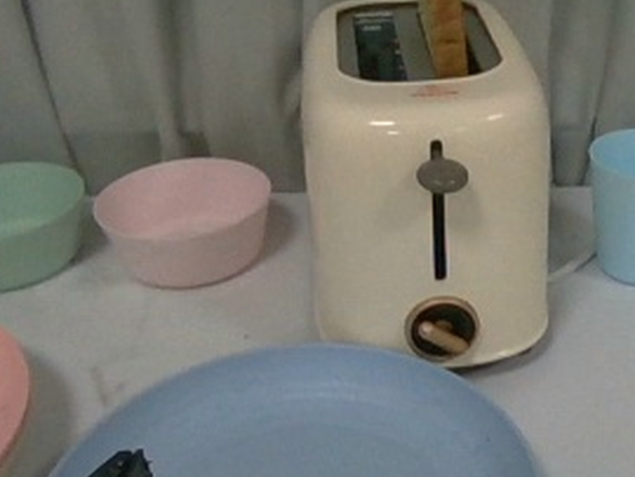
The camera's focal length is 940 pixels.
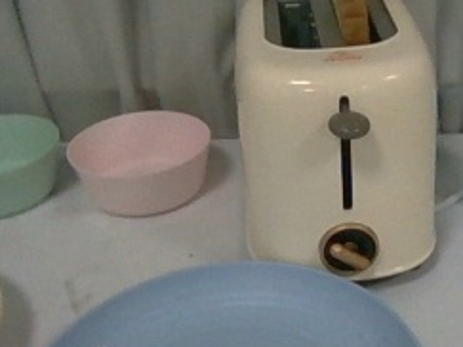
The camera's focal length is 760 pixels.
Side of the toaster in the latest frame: right.
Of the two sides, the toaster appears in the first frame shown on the right.
